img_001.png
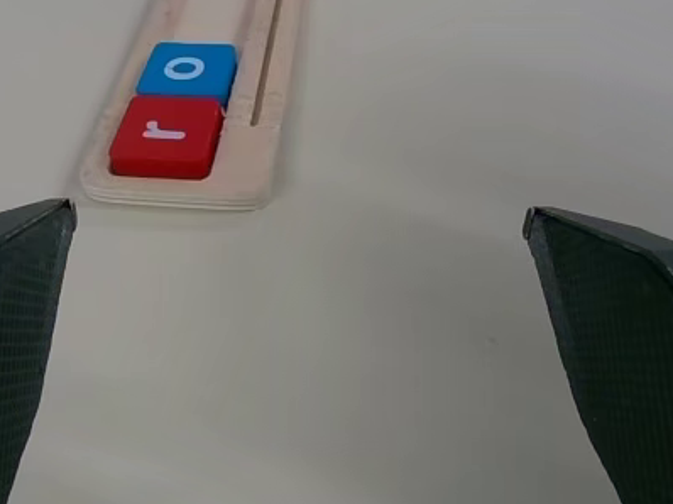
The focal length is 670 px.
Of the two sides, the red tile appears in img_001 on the left.
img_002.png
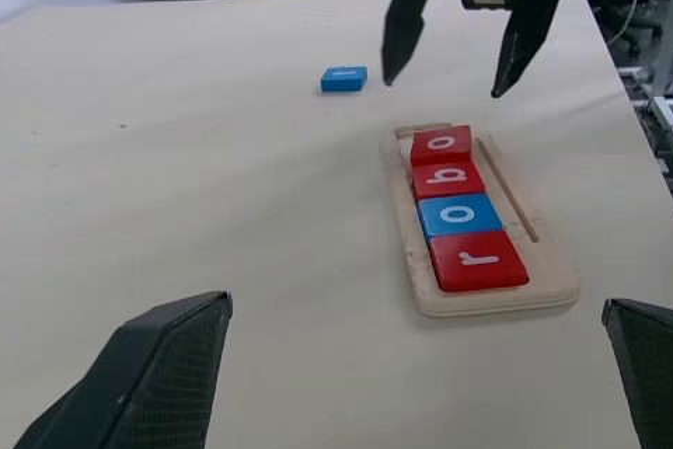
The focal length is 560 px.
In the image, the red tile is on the right.
